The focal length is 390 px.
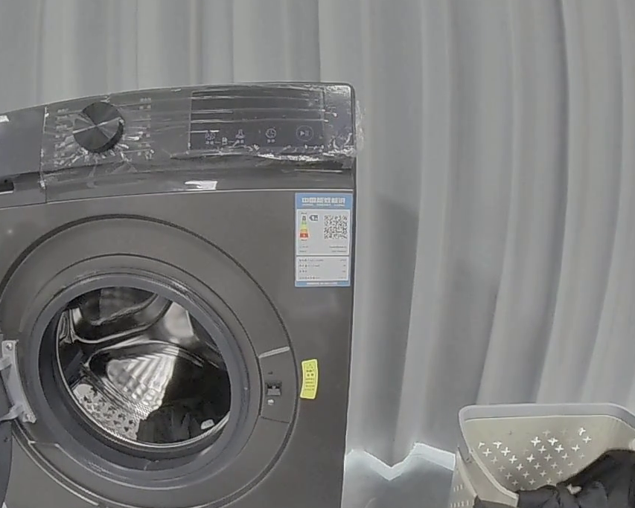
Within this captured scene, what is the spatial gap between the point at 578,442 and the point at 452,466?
16.74 inches

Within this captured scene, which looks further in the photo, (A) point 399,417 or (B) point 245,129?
(A) point 399,417

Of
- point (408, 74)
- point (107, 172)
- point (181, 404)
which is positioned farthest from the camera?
point (408, 74)

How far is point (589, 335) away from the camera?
955mm

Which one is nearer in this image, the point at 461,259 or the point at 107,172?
the point at 107,172

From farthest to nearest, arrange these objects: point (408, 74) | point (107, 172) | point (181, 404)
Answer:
1. point (408, 74)
2. point (181, 404)
3. point (107, 172)

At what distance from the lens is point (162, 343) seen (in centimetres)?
74.6

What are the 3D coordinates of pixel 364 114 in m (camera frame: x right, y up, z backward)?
(0.113, 0.335, -0.914)

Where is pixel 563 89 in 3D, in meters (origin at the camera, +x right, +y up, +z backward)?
(0.609, 0.422, -0.860)

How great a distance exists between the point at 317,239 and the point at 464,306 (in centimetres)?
63.8

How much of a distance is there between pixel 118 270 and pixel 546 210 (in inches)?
37.29

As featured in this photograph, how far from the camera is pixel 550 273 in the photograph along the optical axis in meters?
0.921

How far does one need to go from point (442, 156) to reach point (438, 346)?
18.98 inches

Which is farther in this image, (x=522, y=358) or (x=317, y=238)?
(x=522, y=358)

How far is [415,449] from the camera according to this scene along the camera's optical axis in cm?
103.2

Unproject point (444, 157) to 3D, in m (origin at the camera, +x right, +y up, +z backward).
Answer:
(0.301, 0.233, -0.903)

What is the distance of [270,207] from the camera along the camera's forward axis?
0.441m

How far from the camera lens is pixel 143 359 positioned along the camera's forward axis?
74.4 cm

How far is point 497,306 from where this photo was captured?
90.9 cm

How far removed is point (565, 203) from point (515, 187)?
158mm

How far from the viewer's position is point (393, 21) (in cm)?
84.4

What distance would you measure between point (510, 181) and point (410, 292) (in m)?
0.356

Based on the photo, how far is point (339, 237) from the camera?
0.454 meters
